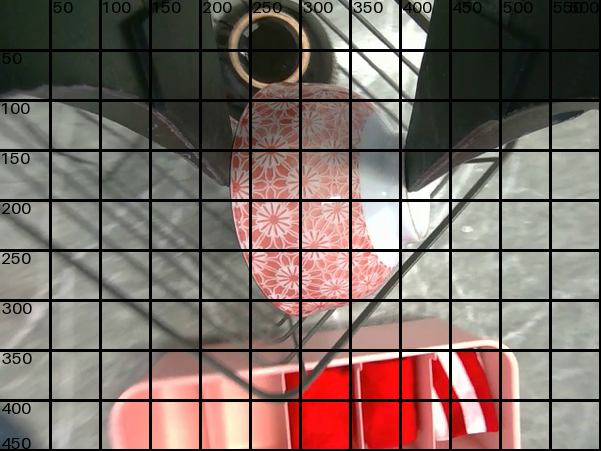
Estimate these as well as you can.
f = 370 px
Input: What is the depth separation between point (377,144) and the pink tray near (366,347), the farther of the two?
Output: by 15.2 centimetres
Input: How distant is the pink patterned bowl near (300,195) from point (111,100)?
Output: It comes to 7.3 centimetres.
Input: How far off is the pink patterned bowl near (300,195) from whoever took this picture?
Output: 13.0 centimetres.
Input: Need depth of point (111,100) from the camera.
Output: It's 6.6 centimetres away.
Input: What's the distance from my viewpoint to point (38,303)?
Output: About 32.6 centimetres from the camera.
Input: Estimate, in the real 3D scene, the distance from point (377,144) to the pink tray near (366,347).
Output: It's about 20.0 centimetres.
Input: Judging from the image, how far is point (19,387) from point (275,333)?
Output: Somewhere around 23.6 centimetres.
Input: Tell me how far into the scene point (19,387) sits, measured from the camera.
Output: Approximately 33.0 centimetres.
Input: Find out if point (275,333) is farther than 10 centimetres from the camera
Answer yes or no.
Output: Yes
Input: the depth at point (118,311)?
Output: Roughly 33.3 centimetres from the viewpoint.
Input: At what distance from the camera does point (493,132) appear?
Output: Roughly 8.7 centimetres from the viewpoint.
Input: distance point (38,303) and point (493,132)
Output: They're about 38.2 centimetres apart.
